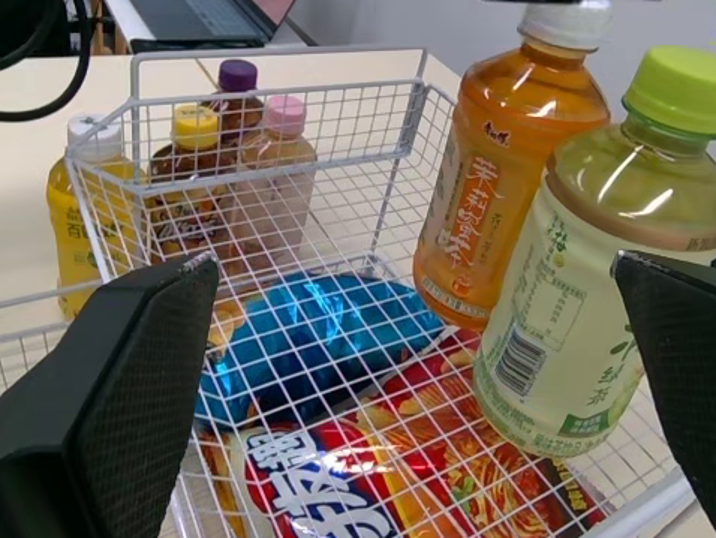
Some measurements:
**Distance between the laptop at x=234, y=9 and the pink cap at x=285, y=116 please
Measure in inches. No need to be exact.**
36 in

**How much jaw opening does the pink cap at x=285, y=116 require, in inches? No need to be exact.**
1 in

